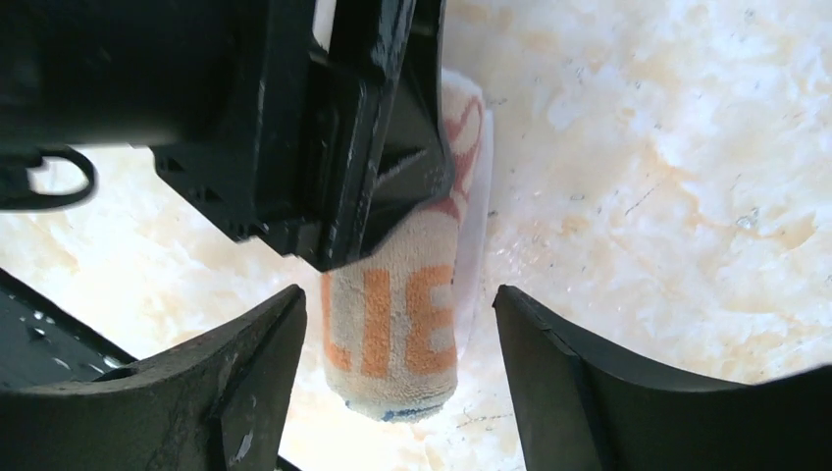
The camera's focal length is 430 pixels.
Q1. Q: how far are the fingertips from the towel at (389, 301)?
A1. 1.0 cm

